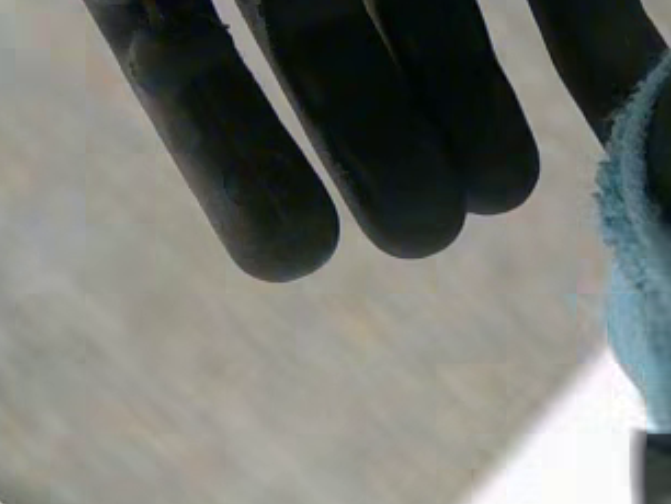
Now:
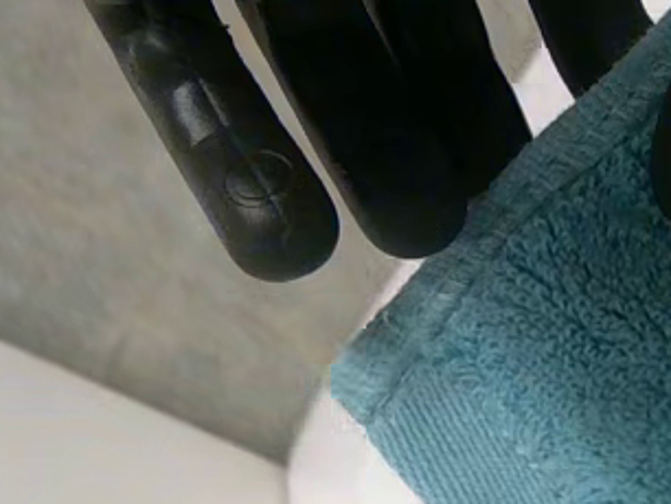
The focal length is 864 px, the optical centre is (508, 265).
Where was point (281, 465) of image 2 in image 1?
out of view
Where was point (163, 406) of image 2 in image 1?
out of view
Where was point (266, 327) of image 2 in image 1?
out of view
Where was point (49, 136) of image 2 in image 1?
[147, 366]
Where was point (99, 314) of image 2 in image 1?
out of view
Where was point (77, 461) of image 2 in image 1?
out of view
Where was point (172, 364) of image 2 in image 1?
out of view
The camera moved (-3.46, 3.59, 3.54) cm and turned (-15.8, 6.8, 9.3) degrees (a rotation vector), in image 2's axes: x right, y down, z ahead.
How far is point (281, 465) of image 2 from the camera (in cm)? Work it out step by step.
Same point in image 1: out of view, so can't triangulate
Depth ≈ 62.4 cm
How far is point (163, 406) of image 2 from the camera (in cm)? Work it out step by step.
Same point in image 1: out of view, so can't triangulate
Depth ≈ 61.1 cm
